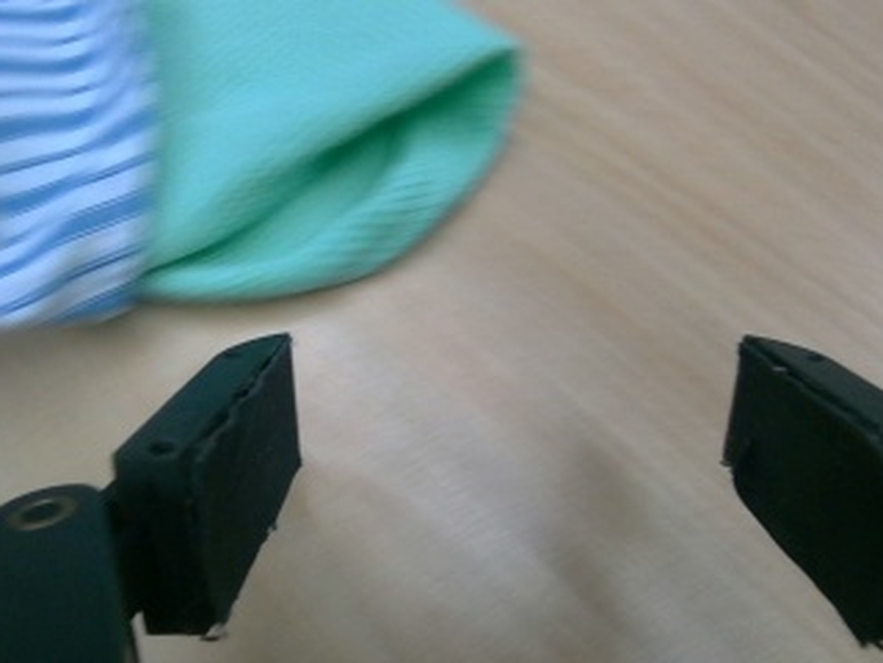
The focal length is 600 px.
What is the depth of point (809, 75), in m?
0.19
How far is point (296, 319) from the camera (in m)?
0.13
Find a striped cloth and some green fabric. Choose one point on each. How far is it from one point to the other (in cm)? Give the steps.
Striped cloth: at (12, 75), depth ≈ 14.3 cm
Green fabric: at (338, 100), depth ≈ 14.9 cm
Offset in the image plane ≈ 7.7 cm
Depth offset = 14.9 − 14.3 = 0.6 cm
Distance = √(offset in the image plane² + depth offset²) = √(7.7² + 0.6²) = 7.7 cm
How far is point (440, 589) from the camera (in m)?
0.11
